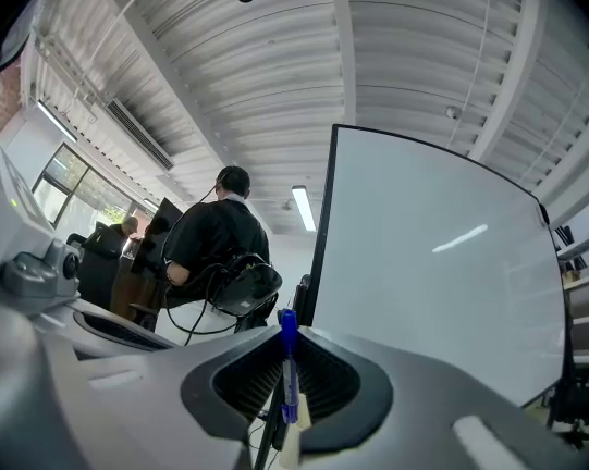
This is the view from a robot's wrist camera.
the spot at (399, 222) observed depth: 34.7 centimeters
the spot at (321, 386) observed depth: 6.6 centimeters
the spot at (158, 172) observed depth: 219.8 centimeters
the spot at (166, 211) observed depth: 123.0 centimeters
